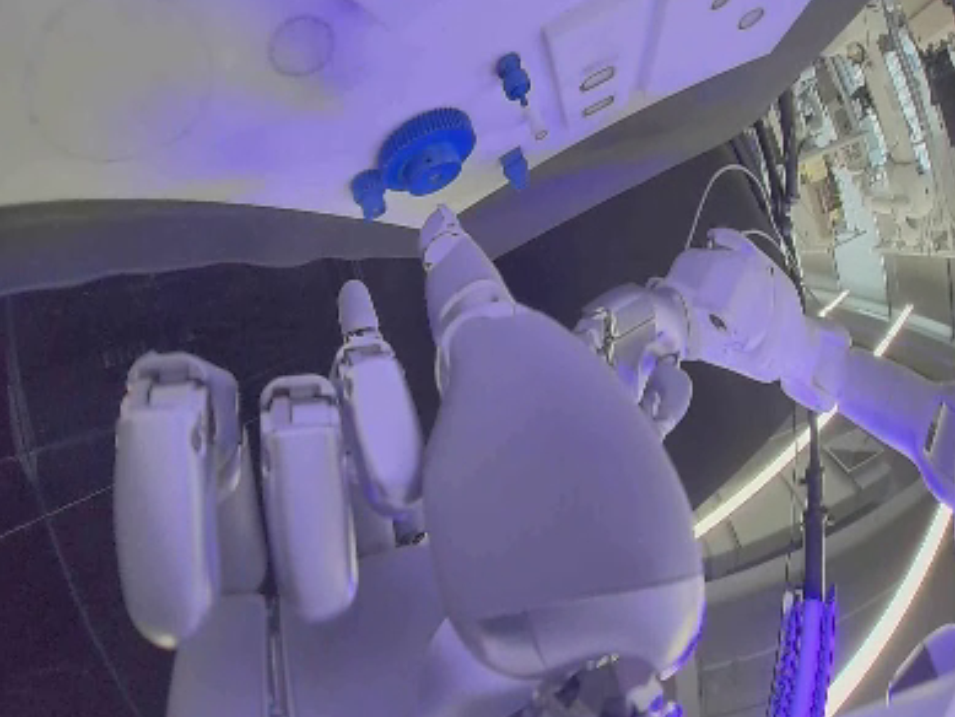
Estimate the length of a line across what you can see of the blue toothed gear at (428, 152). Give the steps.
True size ≈ 5.7 cm
Opposite edges: (381, 176), (473, 130)
Size in the image = √((473 - 381)² + (176 - 130)²) = 103 px
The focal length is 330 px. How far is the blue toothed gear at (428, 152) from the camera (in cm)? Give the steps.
Distance = focal length · true size / size in the image = 330 · 5.7 / 103 = 18.3 cm
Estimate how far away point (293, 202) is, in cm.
18.3
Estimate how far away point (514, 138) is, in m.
0.233
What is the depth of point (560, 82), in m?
0.163
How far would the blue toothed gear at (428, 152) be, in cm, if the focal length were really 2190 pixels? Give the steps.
Distance = focal length · true size / size in the image = 2190 · 5.7 / 103 = 121.2 cm
